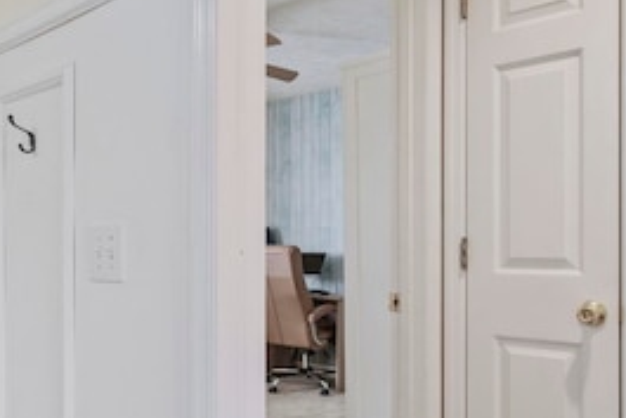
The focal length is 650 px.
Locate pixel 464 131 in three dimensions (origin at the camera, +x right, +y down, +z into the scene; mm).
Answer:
(417, -212, 1900)

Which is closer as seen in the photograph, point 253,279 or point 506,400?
point 253,279

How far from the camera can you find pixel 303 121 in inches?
234

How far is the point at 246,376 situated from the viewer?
106cm

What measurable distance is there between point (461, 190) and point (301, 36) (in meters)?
2.50

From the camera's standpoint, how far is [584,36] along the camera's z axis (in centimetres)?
171

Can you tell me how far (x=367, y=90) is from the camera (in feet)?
8.23

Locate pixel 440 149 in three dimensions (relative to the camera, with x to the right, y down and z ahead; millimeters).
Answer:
(357, -162, 1922)

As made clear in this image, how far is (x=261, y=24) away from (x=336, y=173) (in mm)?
4561

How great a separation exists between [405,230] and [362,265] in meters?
0.58

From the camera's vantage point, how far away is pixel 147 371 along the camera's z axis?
1173 mm

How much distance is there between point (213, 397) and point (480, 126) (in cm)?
118

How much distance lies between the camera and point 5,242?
5.15 feet

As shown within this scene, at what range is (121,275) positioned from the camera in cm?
124

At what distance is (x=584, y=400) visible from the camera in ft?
5.45

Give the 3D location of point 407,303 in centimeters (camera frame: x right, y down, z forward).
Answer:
(27, 28, 190)

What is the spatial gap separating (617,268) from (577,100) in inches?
17.0

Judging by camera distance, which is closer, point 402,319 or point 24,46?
point 24,46

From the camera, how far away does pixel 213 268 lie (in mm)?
1034

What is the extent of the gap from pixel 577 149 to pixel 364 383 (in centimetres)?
120

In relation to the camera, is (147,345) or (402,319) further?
(402,319)

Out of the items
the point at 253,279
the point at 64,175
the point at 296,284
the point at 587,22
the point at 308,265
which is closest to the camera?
the point at 253,279

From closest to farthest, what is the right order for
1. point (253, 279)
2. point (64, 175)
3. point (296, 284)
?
point (253, 279)
point (64, 175)
point (296, 284)
